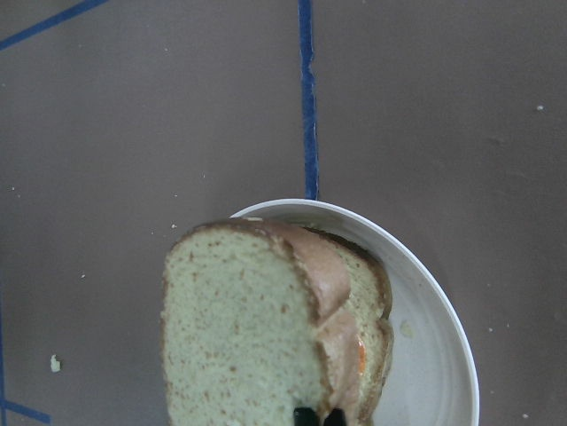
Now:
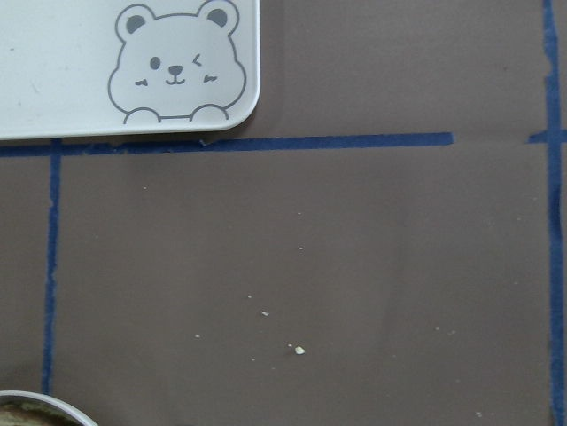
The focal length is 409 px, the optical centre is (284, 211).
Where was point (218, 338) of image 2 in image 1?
out of view
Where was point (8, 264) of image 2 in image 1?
[255, 72]
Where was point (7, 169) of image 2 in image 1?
out of view
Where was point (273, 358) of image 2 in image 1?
out of view
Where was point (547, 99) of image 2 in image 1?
out of view
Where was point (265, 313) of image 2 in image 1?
out of view
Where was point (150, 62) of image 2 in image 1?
out of view
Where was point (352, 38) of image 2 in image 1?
out of view
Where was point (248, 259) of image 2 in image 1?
out of view
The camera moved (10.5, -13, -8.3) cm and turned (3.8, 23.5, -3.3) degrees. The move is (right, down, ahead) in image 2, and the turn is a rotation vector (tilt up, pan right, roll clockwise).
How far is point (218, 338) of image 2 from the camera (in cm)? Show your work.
Same point in image 1: out of view, so can't triangulate
Depth ≈ 32.7 cm
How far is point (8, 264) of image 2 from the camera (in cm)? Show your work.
Same point in image 1: (255, 72)
Lens distortion: small
With the camera's turn undone = (255, 72) rotated by (-3.8, -23.5, 3.3) degrees = (82, 81)
Shift in y = 81 - 264 = -183 px
Pixels from centre = 81 - 211 = -130 px
Depth = (focal length * move down - pixels from centre * move ahead) / shift = (409 * (-13) - (-130) * (-8.3)) / (-183) = (-5317 - 1079) / (-183) = -6396 / (-183) = 35.0 cm
